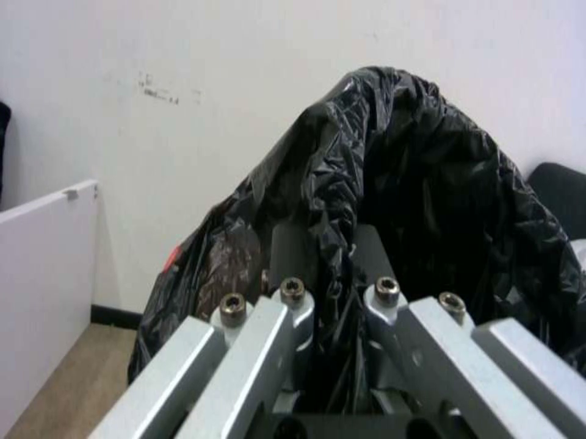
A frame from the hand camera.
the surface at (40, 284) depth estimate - 28.6 in
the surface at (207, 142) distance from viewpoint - 40.6 in
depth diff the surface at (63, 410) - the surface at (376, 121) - 23.6 in
